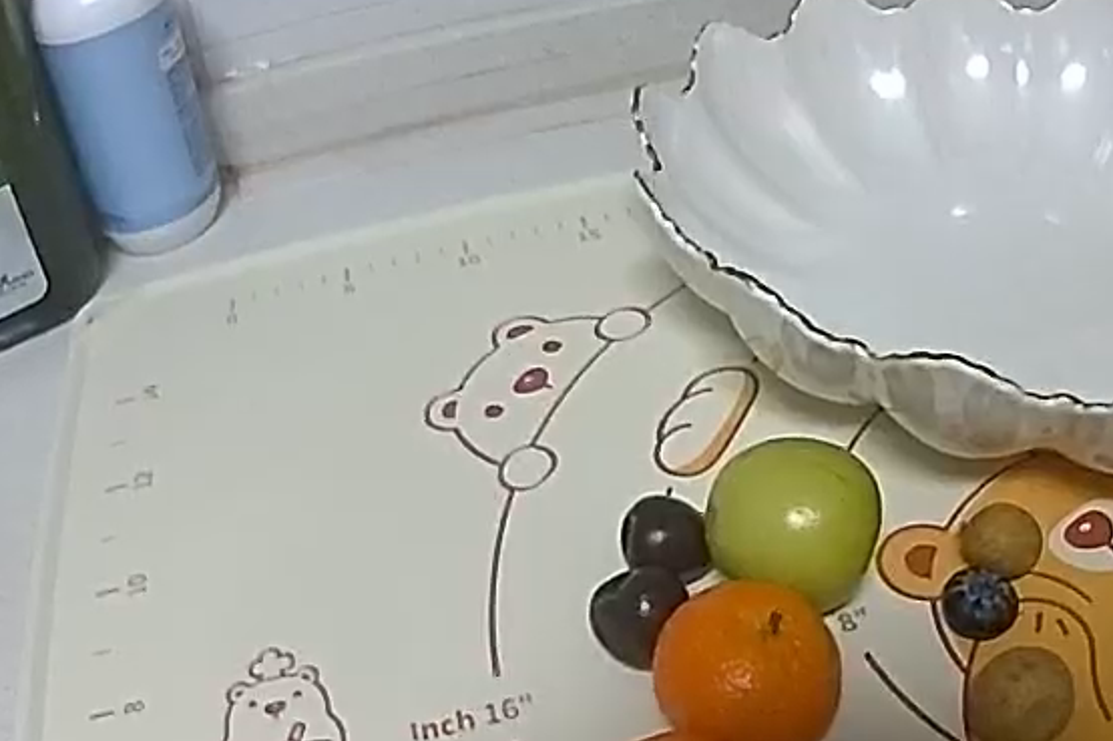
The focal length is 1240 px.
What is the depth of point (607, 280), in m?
0.463
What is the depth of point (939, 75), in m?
0.499
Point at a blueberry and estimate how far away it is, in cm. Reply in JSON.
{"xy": [979, 599], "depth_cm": 33.4}
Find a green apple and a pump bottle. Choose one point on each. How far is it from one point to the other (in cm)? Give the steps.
Green apple: pixel (794, 513), depth ≈ 32.1 cm
Pump bottle: pixel (125, 71), depth ≈ 42.9 cm
Difference in the image plane ≈ 31.7 cm
Depth difference = 42.9 - 32.1 = 10.8 cm
Distance = √(difference in the image plane² + depth difference²) = √(31.7² + 10.8²) = 33.5 cm
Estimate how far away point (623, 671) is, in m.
0.338
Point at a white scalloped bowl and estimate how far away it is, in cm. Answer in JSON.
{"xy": [1033, 213], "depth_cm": 47.8}
